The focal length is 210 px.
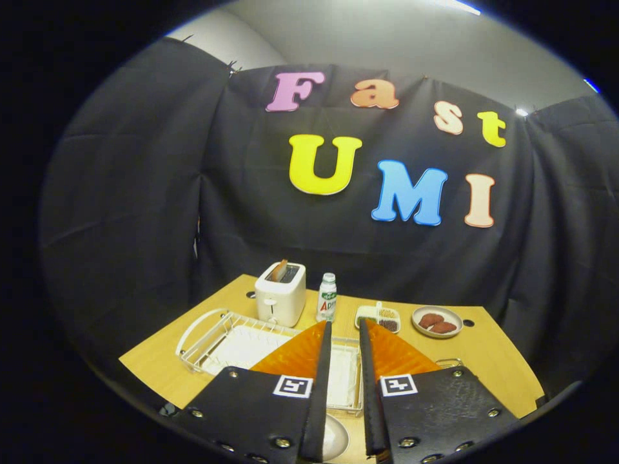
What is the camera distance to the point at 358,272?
93.4 centimetres

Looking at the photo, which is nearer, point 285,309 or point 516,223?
point 285,309

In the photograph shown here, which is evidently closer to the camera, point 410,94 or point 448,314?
point 448,314

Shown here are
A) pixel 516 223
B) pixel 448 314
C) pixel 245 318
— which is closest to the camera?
pixel 245 318

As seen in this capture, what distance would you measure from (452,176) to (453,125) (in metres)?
0.335

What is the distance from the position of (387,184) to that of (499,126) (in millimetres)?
853

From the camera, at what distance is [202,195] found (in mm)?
958

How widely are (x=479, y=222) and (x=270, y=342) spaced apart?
3.442 feet

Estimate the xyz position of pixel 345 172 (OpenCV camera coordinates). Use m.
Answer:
(0.151, -0.300, 0.880)

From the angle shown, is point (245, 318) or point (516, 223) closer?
point (245, 318)

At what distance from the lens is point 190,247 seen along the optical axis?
0.937 metres

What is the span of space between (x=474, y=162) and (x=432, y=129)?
282 millimetres

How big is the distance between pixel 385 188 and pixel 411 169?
0.161 metres

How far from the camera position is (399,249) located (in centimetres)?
88.7

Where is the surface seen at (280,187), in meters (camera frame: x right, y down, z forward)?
(-0.137, -0.230, 0.930)

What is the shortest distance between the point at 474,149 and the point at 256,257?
1264 millimetres

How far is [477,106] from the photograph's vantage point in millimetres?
678

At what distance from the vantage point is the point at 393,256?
2.939 ft

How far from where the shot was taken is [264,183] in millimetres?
933

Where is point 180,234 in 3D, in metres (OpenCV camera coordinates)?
(-0.622, 0.008, 0.877)

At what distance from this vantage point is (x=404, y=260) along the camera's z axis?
0.888 metres

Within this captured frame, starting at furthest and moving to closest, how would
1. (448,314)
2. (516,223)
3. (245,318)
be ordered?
(516,223) > (448,314) > (245,318)

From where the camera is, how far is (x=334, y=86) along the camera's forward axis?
2.716 feet
